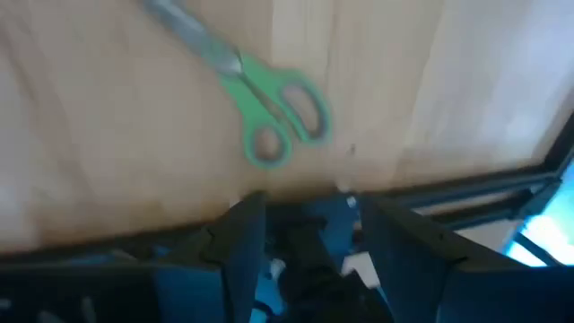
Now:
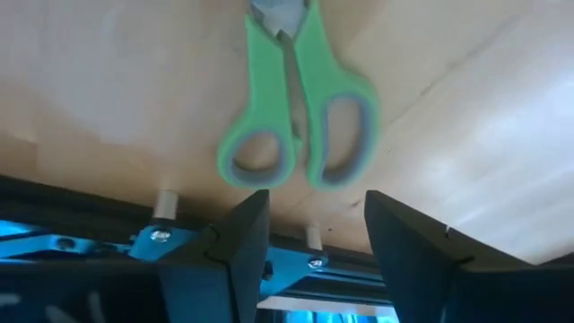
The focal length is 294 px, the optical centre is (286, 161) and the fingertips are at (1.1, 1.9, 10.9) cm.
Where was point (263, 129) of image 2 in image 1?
[261, 127]
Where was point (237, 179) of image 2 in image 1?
[268, 165]
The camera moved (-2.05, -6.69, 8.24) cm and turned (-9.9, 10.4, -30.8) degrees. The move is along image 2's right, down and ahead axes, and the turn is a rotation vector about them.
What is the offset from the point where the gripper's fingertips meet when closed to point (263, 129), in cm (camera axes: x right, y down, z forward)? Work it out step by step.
Same point in image 1: (261, 127)
Lens distortion: small
Corrected for the turn = (261, 127) rotated by (9.9, -10.4, 30.8) degrees = (243, 51)
Disparity in y = 51 - 129 = -78 px
Pixels from centre = 51 - 161 = -110 px
Depth = (focal length * move down - pixels from centre * move ahead) / disparity = (294 * (-6.69) - (-110) * 8.24) / (-78) = (-1966.86 - (-906.4)) / (-78) = -1060.46 / (-78) = 13.6 cm
Right of the camera = (x - centre x) * depth / focal length = (263 - 286) * 13.6 / 294 = -1.1 cm
Down from the camera = (y - centre y) * depth / focal length = (129 - 161) * 13.6 / 294 = -1.5 cm
From the fingertips = (right, down, depth) - fingertips = (-1.1, -1.5, 13.6) - (1.1, 1.9, 10.9) = (-2.2, -3.4, 2.7) cm
Between the fingers? no
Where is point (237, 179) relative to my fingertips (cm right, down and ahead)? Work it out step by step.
Same point in image 1: (268, 165)
Lens distortion: small
Corrected for the turn = (268, 165) rotated by (9.9, -10.4, 30.8) degrees = (229, 91)
Disparity in y = 91 - 179 = -88 px
Pixels from centre = 91 - 161 = -70 px
Depth = (focal length * move down - pixels from centre * move ahead) / disparity = (294 * (-6.69) - (-70) * 8.24) / (-88) = (-1966.86 - (-576.8)) / (-88) = -1390.06 / (-88) = 15.8 cm
Right of the camera = (x - centre x) * depth / focal length = (237 - 286) * 15.8 / 294 = -2.6 cm
Down from the camera = (y - centre y) * depth / focal length = (179 - 161) * 15.8 / 294 = 1.0 cm
From the fingertips = (right, down, depth) - fingertips = (-2.6, 1.0, 15.8) - (1.1, 1.9, 10.9) = (-3.7, -0.9, 4.9) cm
Between the fingers? no
